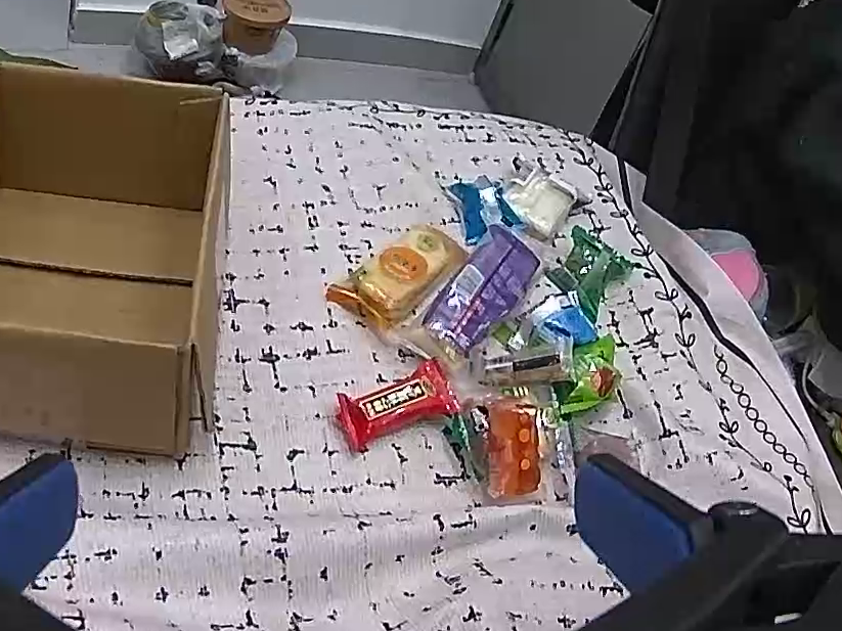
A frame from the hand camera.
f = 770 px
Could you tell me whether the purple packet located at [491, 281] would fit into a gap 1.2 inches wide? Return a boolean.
false
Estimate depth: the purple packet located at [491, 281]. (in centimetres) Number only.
50.3
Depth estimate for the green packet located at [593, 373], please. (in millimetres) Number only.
465
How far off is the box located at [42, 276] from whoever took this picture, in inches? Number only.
18.2
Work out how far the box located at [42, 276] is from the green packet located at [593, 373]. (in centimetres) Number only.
35.6
